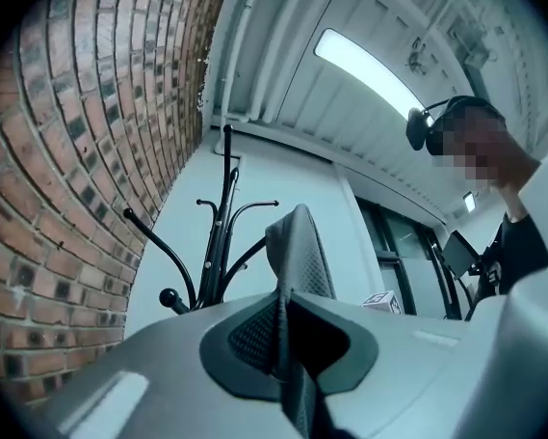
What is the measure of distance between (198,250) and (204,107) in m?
1.003

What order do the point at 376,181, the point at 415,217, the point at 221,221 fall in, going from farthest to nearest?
the point at 415,217 > the point at 376,181 > the point at 221,221

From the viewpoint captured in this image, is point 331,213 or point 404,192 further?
point 404,192

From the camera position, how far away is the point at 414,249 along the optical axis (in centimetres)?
191.8

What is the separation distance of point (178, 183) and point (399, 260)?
2.356m

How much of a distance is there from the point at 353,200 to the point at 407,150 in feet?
4.337

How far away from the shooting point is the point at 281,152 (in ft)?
4.306

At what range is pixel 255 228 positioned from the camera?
0.791 meters

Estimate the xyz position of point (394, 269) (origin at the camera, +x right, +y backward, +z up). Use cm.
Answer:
(150.3, -143.1, -62.5)

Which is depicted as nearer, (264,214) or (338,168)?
(264,214)

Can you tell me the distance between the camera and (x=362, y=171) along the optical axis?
1.565m

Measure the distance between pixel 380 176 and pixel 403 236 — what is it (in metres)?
1.200

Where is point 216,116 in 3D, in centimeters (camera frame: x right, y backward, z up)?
(-53.0, -112.2, 93.5)

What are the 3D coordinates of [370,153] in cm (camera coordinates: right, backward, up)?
(123.4, -157.2, 86.0)

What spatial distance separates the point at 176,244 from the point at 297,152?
133.3cm

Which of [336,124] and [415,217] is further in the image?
[415,217]

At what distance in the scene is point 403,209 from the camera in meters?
2.083

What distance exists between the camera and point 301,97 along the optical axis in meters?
1.142

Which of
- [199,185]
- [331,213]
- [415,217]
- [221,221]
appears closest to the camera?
[221,221]

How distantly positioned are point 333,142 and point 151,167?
1721 mm

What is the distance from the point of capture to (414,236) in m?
2.157

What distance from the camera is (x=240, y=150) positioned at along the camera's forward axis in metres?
1.139

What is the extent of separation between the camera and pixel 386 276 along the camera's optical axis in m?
1.332
